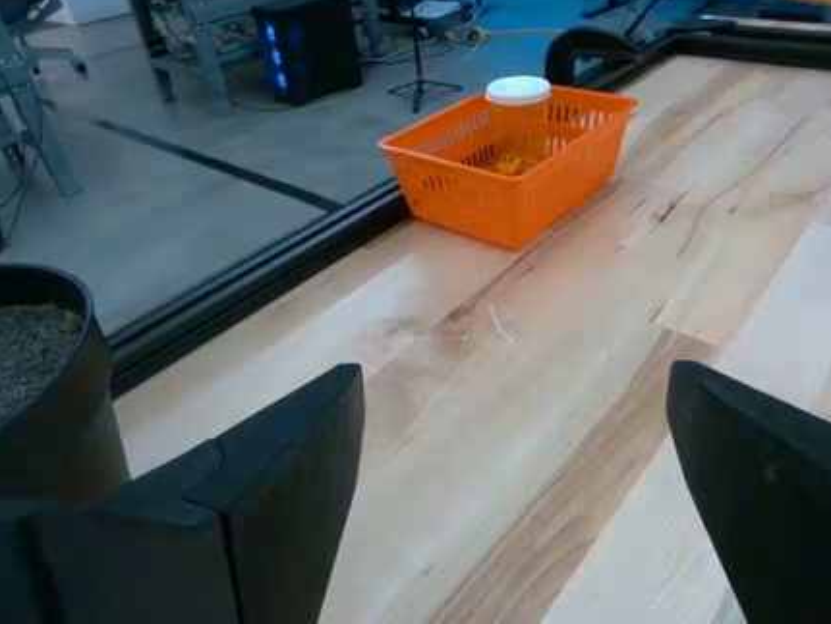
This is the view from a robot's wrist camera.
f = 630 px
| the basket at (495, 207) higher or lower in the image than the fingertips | higher |
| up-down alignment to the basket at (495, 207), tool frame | down: 2.9cm |
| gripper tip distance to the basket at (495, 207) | 27.2cm |
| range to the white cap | 42.6cm |
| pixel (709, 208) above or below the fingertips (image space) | above |
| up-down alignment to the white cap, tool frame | up: 3.3cm |
